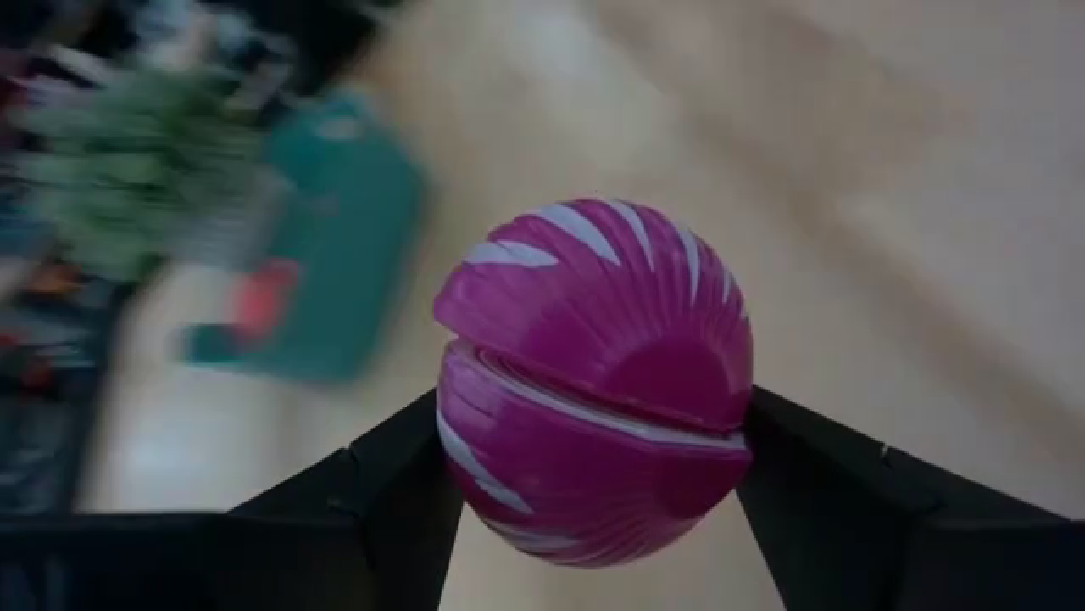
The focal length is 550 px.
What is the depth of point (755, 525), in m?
0.093
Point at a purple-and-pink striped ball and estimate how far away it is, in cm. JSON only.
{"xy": [592, 377], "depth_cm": 7.1}
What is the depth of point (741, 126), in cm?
20.5
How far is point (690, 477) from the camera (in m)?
0.075
